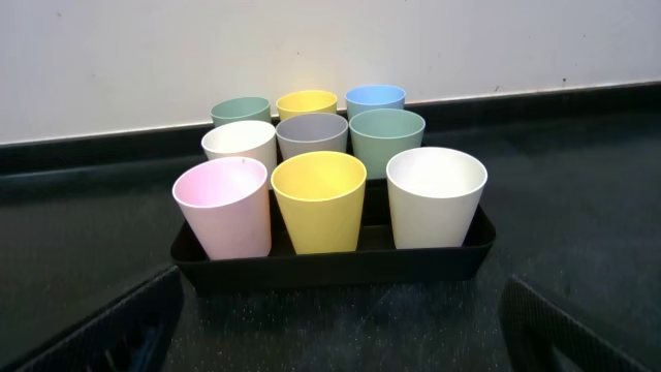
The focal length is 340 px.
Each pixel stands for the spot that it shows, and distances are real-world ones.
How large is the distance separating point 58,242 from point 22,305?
84mm

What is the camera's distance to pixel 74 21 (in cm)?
40.7

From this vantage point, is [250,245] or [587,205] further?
[587,205]

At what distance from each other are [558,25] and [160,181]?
57.2 cm

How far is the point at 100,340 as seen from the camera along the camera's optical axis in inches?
2.54

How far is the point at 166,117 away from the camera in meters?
0.475

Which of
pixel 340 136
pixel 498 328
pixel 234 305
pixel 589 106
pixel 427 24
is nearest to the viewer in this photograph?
pixel 498 328

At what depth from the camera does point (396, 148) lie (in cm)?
32.2

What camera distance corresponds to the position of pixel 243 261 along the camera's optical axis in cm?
26.2

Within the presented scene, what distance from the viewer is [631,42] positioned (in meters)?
0.469

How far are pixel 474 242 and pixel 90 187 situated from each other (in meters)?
0.472

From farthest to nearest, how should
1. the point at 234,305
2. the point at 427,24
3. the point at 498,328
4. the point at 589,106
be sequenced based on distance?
the point at 589,106 → the point at 427,24 → the point at 234,305 → the point at 498,328

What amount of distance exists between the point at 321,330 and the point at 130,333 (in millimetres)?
193

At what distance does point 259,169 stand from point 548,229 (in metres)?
0.277

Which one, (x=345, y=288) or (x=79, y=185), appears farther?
(x=79, y=185)

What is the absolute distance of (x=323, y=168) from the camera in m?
0.310

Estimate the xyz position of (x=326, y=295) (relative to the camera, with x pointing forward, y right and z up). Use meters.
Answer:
(0.275, 0.003, -0.089)

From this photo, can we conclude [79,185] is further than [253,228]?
Yes

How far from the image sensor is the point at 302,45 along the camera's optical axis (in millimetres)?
433

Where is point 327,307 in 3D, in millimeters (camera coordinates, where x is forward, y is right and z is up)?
(265, 4, -95)

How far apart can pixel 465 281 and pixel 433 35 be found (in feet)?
1.061

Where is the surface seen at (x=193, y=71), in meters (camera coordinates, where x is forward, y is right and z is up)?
(0.444, -0.173, 0.153)

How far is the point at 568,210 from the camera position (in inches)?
13.21
